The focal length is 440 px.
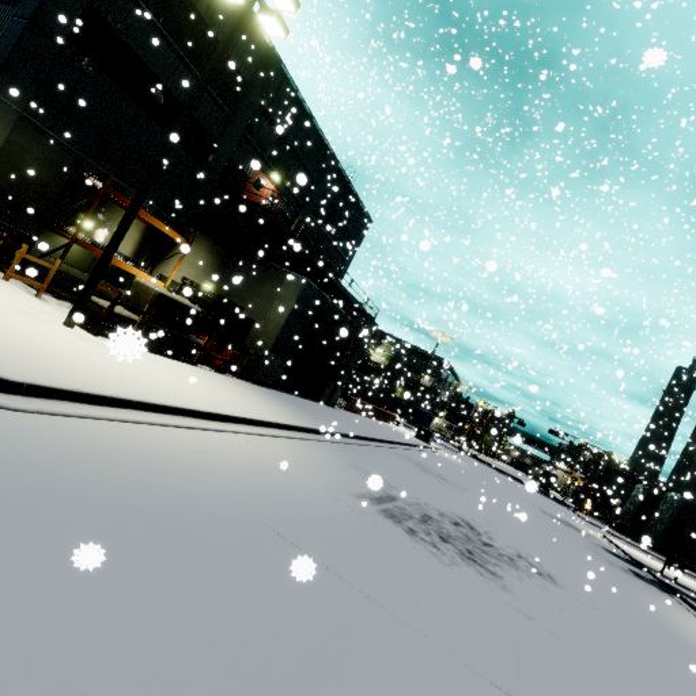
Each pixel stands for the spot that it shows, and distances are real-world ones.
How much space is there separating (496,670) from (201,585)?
3516 mm

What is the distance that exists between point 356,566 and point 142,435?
12.6 feet

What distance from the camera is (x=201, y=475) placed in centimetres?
650

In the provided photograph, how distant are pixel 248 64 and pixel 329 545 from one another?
2330 centimetres

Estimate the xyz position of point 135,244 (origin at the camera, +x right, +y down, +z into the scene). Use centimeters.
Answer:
(-958, -468, 2087)

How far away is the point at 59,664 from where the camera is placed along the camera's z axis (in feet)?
8.45

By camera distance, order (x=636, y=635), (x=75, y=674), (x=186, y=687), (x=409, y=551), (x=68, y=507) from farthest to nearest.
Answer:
(x=636, y=635) → (x=409, y=551) → (x=68, y=507) → (x=186, y=687) → (x=75, y=674)

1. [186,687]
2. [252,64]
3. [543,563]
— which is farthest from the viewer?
[252,64]

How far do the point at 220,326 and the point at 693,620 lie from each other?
71.3 feet

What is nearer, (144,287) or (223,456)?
(223,456)

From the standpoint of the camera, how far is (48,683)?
244 centimetres

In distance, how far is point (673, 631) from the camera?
1148 centimetres

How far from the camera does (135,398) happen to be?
7689 millimetres

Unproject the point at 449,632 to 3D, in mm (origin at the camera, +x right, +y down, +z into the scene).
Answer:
(1268, 3538, 5165)

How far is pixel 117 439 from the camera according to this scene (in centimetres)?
633

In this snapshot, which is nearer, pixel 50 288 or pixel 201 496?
pixel 201 496

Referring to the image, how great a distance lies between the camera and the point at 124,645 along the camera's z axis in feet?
9.53

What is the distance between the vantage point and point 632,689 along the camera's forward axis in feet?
19.8

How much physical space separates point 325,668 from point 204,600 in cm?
117

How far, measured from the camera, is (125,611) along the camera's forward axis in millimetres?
3211

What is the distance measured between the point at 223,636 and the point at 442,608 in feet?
11.7

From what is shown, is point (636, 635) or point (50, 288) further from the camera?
point (50, 288)

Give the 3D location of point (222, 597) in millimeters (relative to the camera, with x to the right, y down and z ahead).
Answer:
(-1100, 2220, 3865)
